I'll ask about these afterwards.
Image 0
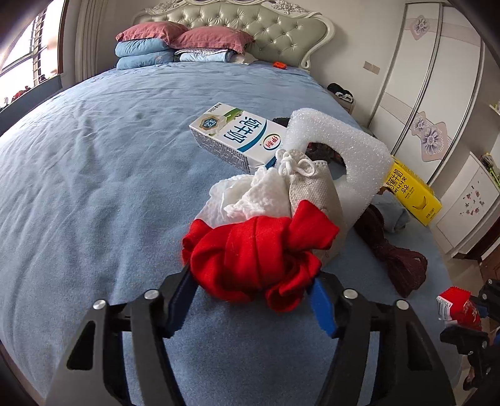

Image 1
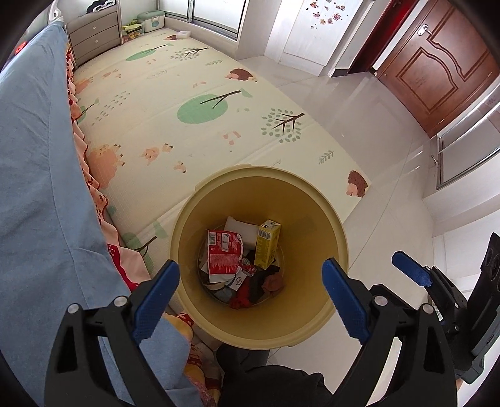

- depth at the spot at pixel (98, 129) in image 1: 0.54 m
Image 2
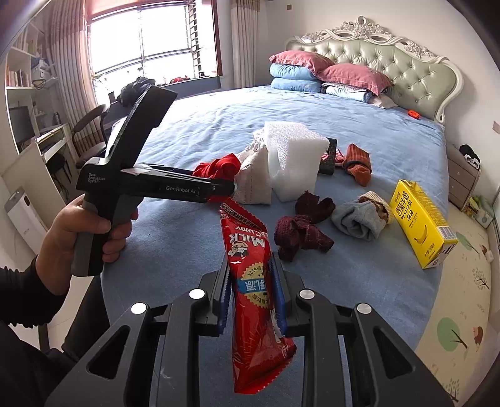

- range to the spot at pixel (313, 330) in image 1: 0.24 m
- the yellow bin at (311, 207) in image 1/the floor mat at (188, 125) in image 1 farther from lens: The floor mat
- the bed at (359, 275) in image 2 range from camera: 0.16 m
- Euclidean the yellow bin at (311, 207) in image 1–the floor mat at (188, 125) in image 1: 0.53 m
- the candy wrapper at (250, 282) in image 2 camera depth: 0.10 m
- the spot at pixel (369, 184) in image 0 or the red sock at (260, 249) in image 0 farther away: The spot at pixel (369, 184) in image 0
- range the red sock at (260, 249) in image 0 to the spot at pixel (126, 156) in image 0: 0.21 m
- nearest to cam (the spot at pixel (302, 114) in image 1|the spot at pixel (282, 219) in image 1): The spot at pixel (282, 219) in image 1
